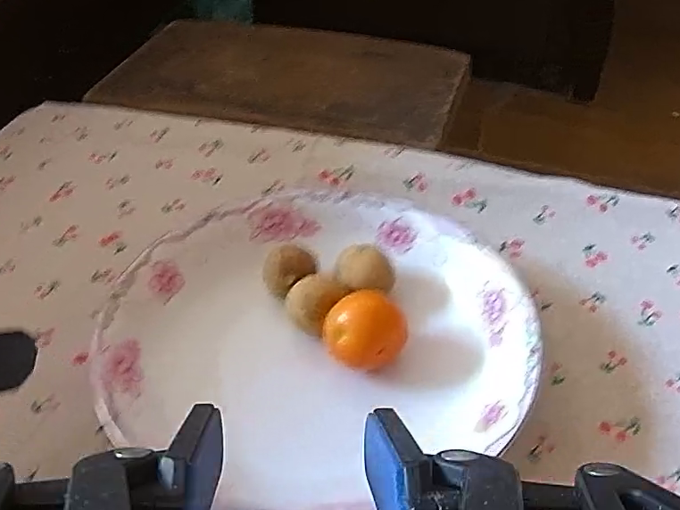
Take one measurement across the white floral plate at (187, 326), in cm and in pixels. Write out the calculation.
Actual size ≈ 18.1 cm
Opposite edges: (92, 342), (538, 374)
Size in pixels = √((538 − 92)² + (374 − 342)²) = 447 px
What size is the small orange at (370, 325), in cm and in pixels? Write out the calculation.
Actual size ≈ 3.4 cm
Opposite edges: (336, 360), (393, 302)
Size in pixels = √((393 − 336)² + (360 − 302)²) = 81 px
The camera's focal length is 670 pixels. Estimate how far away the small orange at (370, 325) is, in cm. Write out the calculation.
Depth = focal length × actual size / size in pixels = 670 × 3.4 / 81 = 28.1 cm
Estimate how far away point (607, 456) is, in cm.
24.7
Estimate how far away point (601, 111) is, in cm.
90.4
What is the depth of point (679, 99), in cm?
93.3
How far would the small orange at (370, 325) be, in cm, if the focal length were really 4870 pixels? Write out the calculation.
Depth = focal length × actual size / size in pixels = 4870 × 3.4 / 81 = 204.4 cm
